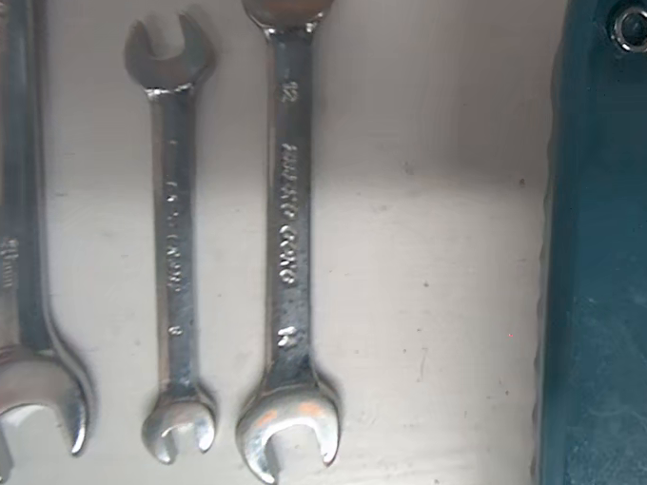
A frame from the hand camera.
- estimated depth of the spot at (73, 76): 21.0 cm
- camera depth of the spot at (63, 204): 21.4 cm
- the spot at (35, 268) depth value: 21.5 cm
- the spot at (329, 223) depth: 20.5 cm
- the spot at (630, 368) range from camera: 19.3 cm
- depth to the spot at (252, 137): 20.5 cm
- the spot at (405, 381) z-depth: 20.6 cm
